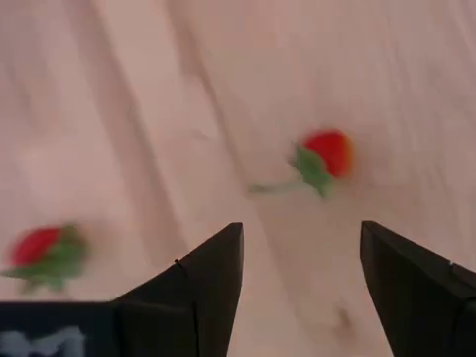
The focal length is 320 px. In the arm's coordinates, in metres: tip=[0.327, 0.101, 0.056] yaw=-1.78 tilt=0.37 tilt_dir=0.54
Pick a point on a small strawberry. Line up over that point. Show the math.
Small strawberry: pixel (326, 154)
Where the gripper would land: (320, 205)
Error right in the picture ~ 0.003 m
Error up in the picture ~ 0.027 m
Picture right, in the arm's axes = (cos(yaw), sin(yaw)) = (cos(-1.78), sin(-1.78)) = (-0.208, -0.978)
Picture up, in the arm's axes = (-sin(yaw), cos(yaw)) = (0.978, -0.208)
Move = error right * picture right + error up * picture up = 0.003 * (-0.208, -0.978) + 0.027 * (0.978, -0.208) = (0.026, -0.009) m
Target = tip + move = (0.327, 0.101) + (0.026, -0.009) = (0.353, 0.092) m
Length of the move = sqrt(0.026**2 + (-0.009)**2) = 0.028 m
Lined up to begin with (within 0.02 m)? 0.028 >= 0.02, so no
